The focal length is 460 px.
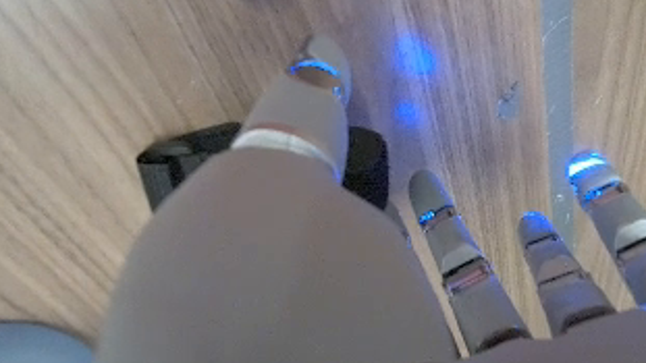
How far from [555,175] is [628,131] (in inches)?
2.00

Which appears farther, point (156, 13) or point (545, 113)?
point (545, 113)

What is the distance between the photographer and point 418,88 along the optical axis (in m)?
0.199

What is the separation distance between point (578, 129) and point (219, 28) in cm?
18.4

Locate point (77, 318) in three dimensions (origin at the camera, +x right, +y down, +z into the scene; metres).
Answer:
(-0.098, 0.053, 0.202)

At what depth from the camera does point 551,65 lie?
8.33 inches

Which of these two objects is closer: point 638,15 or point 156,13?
point 156,13

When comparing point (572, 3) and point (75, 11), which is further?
point (572, 3)

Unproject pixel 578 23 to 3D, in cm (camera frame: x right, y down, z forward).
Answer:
(12.0, -6.8, 20.6)

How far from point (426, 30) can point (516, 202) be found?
0.350 feet

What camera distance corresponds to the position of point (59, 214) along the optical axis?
182mm

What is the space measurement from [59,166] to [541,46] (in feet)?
0.656

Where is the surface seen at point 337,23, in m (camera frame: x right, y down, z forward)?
(0.007, -0.054, 0.179)

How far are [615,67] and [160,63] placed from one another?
0.211 metres

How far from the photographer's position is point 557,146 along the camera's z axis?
9.23 inches

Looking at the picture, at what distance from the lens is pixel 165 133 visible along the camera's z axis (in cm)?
18.0

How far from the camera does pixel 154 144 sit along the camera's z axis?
0.587 ft

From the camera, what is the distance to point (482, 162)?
22.5 cm

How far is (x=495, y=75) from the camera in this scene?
20.6cm

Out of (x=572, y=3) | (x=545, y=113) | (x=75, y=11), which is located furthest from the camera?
(x=545, y=113)

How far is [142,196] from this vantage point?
18.7 centimetres

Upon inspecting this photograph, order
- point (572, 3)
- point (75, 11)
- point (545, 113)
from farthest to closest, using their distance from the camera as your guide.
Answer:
1. point (545, 113)
2. point (572, 3)
3. point (75, 11)

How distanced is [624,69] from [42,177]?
262mm
